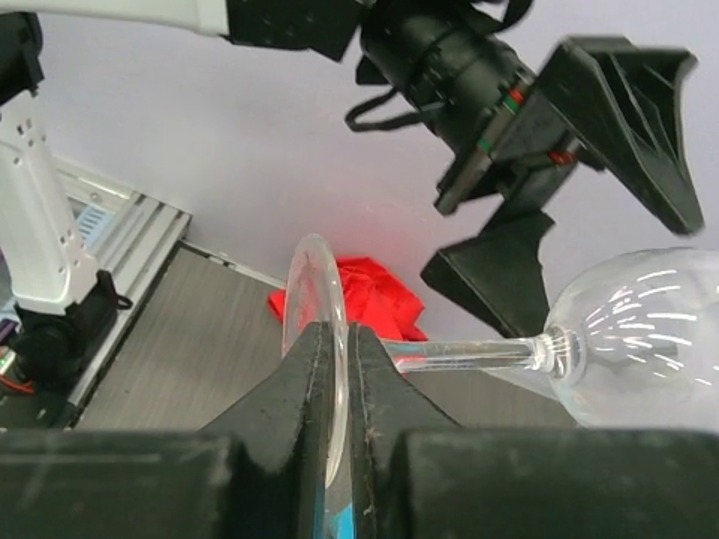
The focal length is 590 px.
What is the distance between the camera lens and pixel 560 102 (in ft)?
0.767

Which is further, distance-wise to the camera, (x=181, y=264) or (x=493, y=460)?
(x=181, y=264)

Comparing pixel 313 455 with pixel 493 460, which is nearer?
pixel 493 460

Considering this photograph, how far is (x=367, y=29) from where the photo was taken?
33.1 cm

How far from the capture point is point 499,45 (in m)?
0.304

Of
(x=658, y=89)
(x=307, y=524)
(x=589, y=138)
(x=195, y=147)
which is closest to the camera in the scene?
(x=307, y=524)

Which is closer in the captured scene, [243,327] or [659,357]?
[659,357]

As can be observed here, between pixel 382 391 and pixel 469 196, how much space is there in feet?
0.735

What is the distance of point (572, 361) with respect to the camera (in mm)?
182

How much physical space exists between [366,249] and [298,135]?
0.199m

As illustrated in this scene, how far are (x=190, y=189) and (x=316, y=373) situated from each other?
0.784m

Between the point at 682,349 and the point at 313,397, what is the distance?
0.128 metres

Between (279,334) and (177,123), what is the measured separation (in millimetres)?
313

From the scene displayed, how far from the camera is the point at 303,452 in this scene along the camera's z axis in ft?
0.257

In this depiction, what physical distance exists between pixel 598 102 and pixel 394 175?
55.9 cm

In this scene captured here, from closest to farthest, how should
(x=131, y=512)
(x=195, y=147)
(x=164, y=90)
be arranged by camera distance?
(x=131, y=512) < (x=164, y=90) < (x=195, y=147)

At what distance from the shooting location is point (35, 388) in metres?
0.604

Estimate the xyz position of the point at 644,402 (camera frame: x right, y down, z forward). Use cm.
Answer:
(8.5, 4.0, 17.6)

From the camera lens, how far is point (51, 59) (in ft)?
2.413

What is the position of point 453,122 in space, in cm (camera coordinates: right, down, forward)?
(4.8, -7.5, 30.0)

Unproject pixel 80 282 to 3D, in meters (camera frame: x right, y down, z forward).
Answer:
(-0.255, 0.012, 0.530)

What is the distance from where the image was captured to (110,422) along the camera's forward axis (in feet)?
2.071

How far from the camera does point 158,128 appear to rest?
78.1 cm
